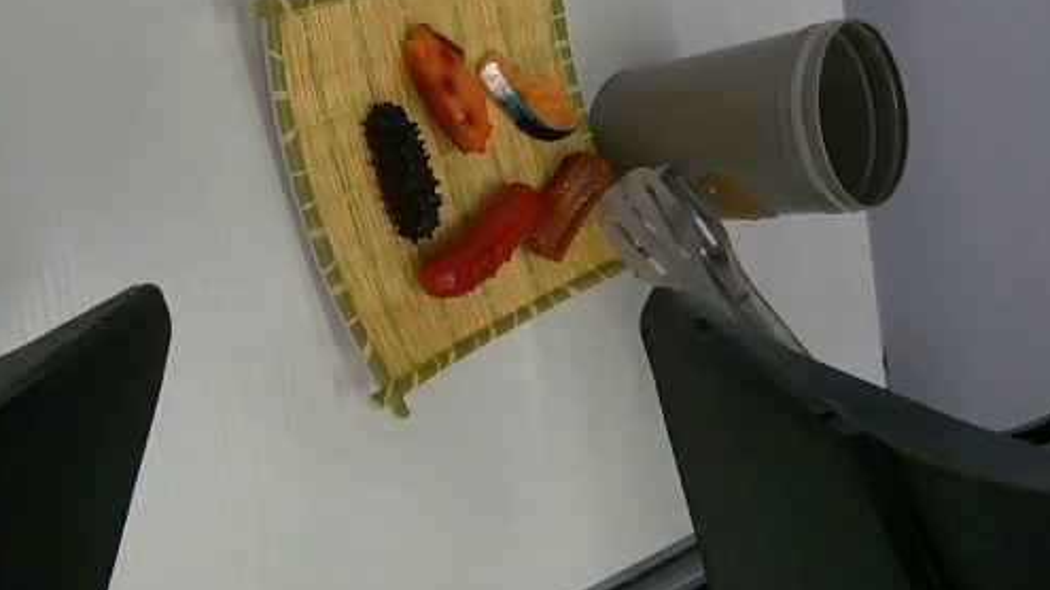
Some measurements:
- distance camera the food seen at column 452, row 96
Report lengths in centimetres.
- Roughly 44.4 centimetres
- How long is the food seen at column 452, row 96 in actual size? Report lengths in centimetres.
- Roughly 7.7 centimetres
